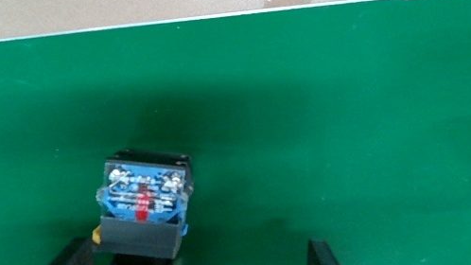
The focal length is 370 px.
Would you need to slide right to line up with the green-capped button at [144, 214]? Yes or no? -> No
For alignment with the green-capped button at [144, 214], how much vertical motion in the tool frame does the gripper need? (in cm) Digits only. Count down as positive. -> -2.6
